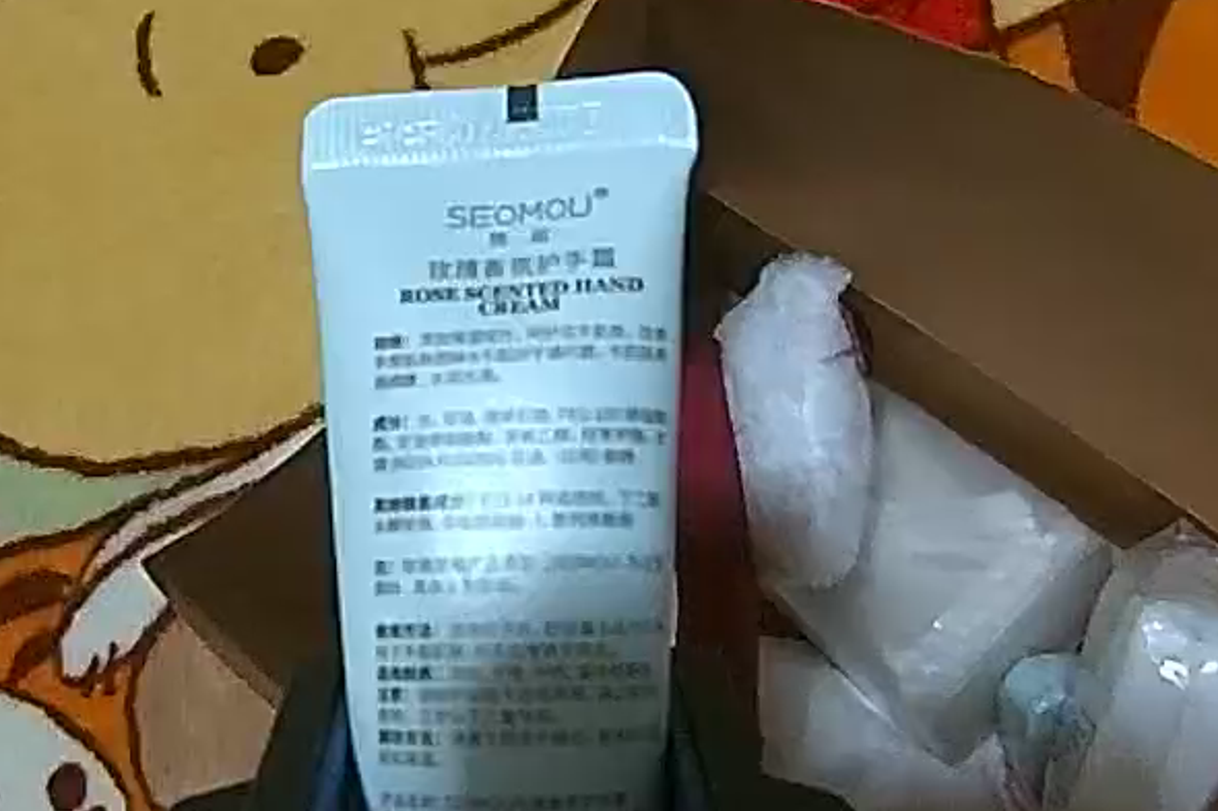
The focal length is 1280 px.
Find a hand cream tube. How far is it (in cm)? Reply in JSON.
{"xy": [492, 232], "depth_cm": 11.5}
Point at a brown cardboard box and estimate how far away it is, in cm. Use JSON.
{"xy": [1099, 306], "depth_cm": 23.5}
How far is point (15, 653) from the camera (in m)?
0.38
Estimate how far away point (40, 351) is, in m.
0.40
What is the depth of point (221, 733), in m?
0.36
